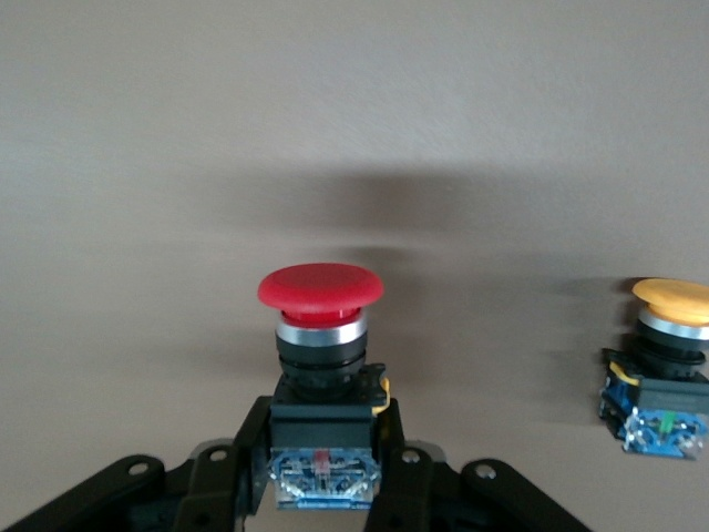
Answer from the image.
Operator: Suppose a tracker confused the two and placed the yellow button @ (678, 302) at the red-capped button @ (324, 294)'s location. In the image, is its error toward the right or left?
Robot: left
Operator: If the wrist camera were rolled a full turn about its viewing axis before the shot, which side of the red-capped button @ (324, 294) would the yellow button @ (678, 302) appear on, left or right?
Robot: right
